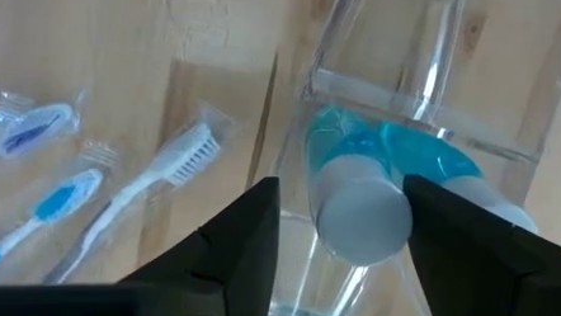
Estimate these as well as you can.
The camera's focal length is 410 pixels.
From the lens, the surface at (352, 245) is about 10 centimetres away.
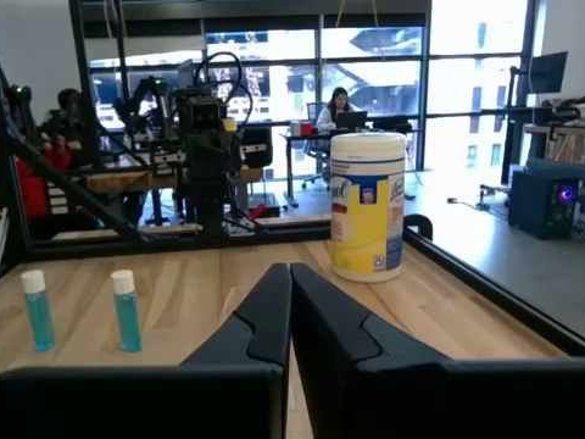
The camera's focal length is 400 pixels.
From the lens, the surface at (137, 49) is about 416 centimetres away.
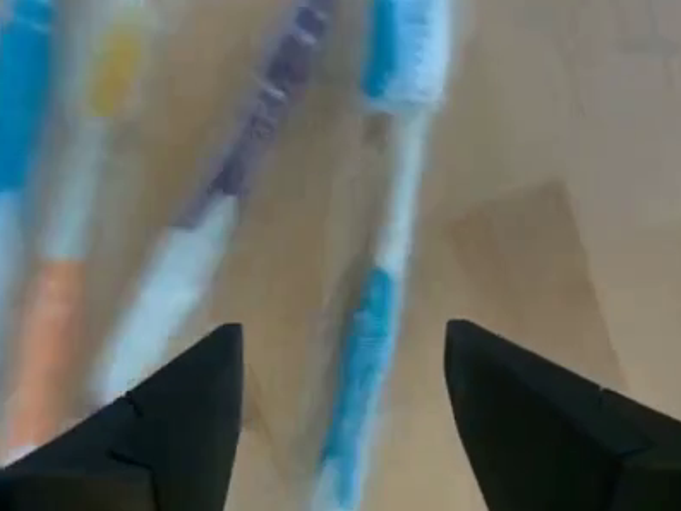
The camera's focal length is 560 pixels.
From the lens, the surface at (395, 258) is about 13 centimetres away.
